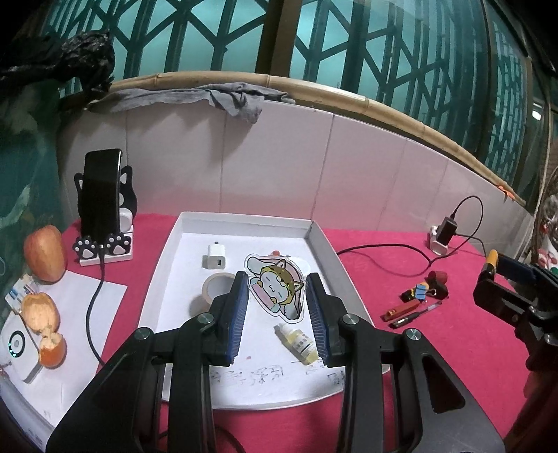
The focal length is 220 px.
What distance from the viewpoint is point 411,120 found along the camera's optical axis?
417mm

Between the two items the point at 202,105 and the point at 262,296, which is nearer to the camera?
the point at 262,296

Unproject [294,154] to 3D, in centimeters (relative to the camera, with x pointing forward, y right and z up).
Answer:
(38.9, 3.5, 14.0)

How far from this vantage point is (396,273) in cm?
37.7

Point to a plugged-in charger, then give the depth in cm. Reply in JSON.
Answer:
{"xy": [446, 229], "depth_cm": 43.3}

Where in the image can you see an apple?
(46, 252)

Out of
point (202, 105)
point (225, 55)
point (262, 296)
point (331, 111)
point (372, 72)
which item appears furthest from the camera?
point (372, 72)

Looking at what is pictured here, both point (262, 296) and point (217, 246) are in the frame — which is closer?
point (262, 296)

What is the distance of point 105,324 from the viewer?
0.182m

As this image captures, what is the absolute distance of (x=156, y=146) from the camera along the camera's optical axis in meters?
0.332

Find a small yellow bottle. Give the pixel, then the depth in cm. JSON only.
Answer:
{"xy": [300, 343], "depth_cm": 20.8}

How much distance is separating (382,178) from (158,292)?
1.592ft

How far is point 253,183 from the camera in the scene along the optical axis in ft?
1.333

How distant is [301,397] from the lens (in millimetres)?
167

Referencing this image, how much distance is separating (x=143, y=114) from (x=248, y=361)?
1.369ft

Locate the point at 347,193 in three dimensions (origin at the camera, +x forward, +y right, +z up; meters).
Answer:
(0.450, 0.155, 0.076)

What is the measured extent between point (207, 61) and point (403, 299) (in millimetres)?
708

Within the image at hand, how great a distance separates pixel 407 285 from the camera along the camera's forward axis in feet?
1.143

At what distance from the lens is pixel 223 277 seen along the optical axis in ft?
0.769

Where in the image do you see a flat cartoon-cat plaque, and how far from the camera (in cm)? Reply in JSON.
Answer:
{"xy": [275, 285], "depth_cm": 11.1}

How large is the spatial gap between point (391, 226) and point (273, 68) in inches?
19.27

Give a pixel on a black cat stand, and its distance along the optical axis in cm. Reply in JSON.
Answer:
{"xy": [102, 194], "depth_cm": 25.9}

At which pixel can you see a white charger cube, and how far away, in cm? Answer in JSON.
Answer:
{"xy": [216, 259], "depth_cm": 29.9}
